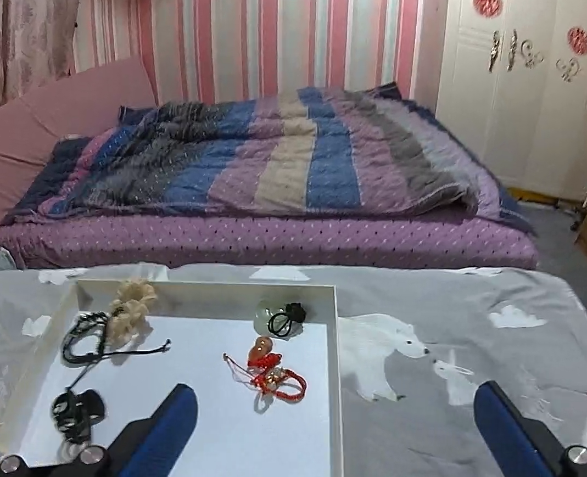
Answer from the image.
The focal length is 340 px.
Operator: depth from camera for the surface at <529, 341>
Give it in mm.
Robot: 299 mm
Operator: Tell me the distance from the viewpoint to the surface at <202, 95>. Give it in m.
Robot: 2.623 m
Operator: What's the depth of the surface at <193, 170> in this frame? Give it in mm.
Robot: 1219 mm
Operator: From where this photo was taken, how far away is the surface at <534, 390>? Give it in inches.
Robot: 9.8 in
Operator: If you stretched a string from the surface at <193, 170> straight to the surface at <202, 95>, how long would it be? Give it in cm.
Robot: 175.2 cm
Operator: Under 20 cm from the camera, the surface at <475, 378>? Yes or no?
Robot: no
